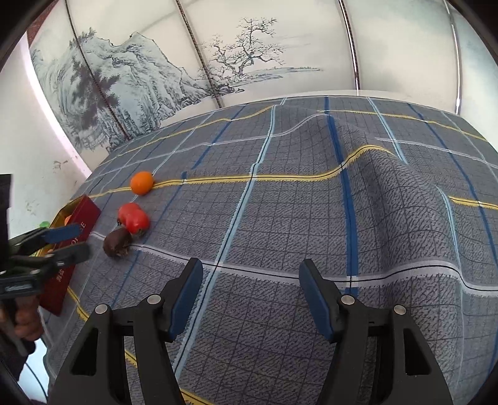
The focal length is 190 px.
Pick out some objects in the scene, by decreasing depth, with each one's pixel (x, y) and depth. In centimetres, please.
orange fruit: [141, 183]; 25.9 cm
red tomato: [125, 209]; 21.3 cm
red tomato: [137, 221]; 19.5 cm

